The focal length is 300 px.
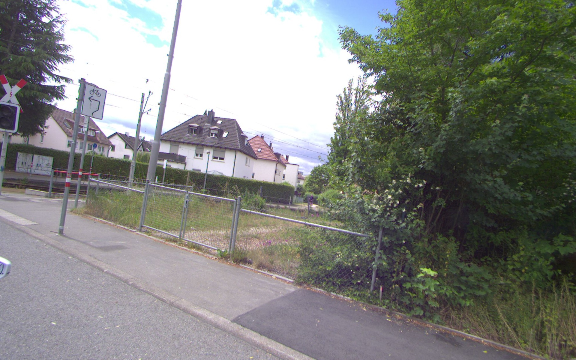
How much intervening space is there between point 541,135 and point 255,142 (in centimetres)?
5432

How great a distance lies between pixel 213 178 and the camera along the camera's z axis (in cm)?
2967

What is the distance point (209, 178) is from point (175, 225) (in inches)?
867

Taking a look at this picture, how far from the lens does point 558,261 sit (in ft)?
15.1

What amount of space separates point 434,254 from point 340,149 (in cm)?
3792

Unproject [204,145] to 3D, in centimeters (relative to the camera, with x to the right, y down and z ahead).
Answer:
(-1153, -552, 4024)

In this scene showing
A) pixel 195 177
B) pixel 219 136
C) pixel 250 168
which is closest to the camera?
pixel 195 177

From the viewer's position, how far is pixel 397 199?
4.22 metres

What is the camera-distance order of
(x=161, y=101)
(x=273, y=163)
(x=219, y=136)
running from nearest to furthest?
(x=161, y=101)
(x=219, y=136)
(x=273, y=163)

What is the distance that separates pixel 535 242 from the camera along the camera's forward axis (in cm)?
467

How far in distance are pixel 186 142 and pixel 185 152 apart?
59.1 inches

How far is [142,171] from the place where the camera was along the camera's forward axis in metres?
25.9

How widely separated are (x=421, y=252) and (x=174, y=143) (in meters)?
41.8

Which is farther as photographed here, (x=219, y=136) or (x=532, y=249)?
(x=219, y=136)

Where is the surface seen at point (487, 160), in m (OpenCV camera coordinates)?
(2.65, -0.36, 3.97)

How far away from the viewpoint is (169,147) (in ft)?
136

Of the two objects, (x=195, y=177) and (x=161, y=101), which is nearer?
(x=161, y=101)

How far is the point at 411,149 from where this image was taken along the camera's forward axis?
4.43m

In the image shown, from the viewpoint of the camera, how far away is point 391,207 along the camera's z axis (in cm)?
442

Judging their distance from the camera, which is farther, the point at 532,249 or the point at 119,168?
the point at 119,168

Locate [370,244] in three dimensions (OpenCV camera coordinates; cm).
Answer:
(113, 76, 413)

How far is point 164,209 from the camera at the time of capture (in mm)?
9103

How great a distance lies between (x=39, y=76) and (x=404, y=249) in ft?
94.0
